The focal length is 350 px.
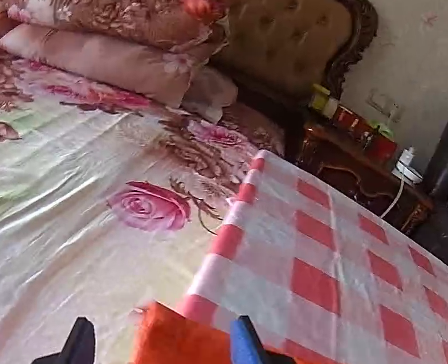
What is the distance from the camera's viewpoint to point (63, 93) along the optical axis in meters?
0.807

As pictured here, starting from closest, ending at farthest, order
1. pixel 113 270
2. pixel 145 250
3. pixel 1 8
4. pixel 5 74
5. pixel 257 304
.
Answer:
pixel 257 304
pixel 113 270
pixel 145 250
pixel 5 74
pixel 1 8

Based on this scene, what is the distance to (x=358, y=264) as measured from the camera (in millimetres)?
403

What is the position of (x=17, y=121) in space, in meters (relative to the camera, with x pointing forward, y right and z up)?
(0.599, -0.397, 0.134)

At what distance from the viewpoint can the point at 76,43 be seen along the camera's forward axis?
0.903 metres

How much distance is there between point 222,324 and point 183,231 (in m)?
0.291

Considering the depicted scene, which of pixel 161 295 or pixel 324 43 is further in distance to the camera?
pixel 324 43

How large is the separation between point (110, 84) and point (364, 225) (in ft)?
2.598

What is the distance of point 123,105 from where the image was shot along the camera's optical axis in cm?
87.6

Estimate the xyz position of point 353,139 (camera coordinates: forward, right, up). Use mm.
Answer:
(1242, 483, 169)

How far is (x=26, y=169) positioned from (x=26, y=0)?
0.709 m

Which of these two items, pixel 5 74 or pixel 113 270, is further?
pixel 5 74

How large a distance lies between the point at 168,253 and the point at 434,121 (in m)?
1.449

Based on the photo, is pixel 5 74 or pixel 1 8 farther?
pixel 1 8

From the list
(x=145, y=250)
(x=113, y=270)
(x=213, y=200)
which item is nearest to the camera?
(x=113, y=270)

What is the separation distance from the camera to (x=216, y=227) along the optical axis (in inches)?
22.43

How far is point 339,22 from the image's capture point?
126.6 centimetres

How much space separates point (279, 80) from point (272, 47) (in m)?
0.139

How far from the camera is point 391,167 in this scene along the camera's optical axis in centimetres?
120.7

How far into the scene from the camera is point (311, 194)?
0.521 m

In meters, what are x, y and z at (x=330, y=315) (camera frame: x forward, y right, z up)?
(0.297, 0.101, -0.118)

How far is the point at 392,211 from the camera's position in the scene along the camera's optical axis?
113.5cm

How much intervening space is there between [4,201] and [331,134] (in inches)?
39.16
